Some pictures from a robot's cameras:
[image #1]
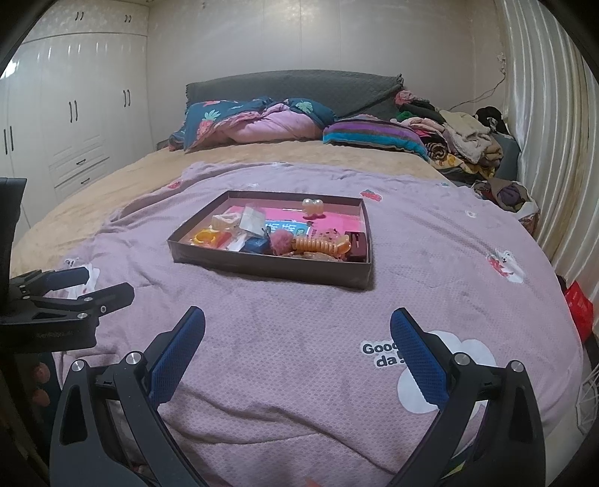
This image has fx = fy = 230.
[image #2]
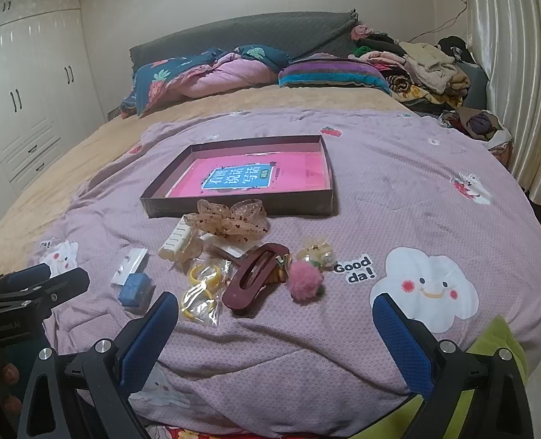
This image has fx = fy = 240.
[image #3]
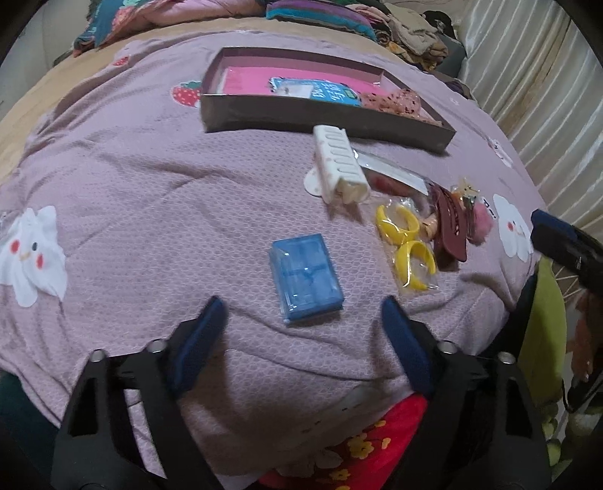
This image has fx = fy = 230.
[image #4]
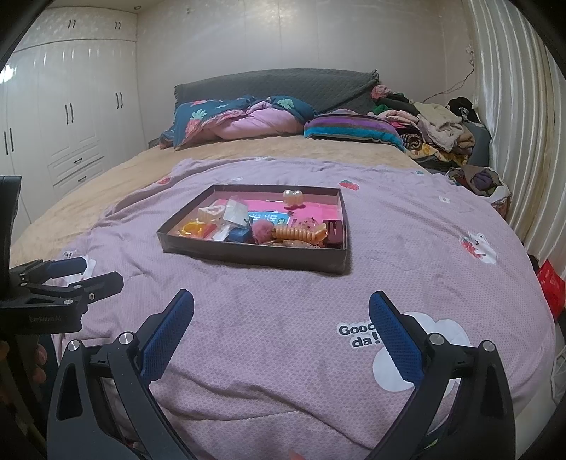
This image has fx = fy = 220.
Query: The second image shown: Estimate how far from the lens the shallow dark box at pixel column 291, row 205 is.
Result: The depth is 32.6 cm.
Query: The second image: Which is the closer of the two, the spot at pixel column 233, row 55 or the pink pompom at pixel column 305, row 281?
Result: The pink pompom at pixel column 305, row 281, it seems.
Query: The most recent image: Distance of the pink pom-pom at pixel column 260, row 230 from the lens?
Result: About 32.1 cm from the camera.
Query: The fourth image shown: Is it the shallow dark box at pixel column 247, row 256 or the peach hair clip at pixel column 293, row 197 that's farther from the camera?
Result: That would be the peach hair clip.
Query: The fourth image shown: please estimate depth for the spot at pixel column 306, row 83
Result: The camera is 174.8 cm from the spot at pixel column 306, row 83.
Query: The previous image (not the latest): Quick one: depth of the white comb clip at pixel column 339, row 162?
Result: Maybe 15.0 cm.
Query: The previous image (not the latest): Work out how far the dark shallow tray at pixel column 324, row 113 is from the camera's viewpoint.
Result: Depth: 19.0 cm.
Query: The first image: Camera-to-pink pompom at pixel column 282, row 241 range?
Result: About 31.9 cm.
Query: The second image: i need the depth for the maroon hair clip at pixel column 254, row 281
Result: Its depth is about 24.6 cm.
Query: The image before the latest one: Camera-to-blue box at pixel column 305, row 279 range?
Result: 11.4 cm.
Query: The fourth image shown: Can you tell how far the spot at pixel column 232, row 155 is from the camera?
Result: It's 94.9 cm away.
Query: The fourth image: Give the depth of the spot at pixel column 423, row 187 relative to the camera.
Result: It's roughly 53.4 cm from the lens.
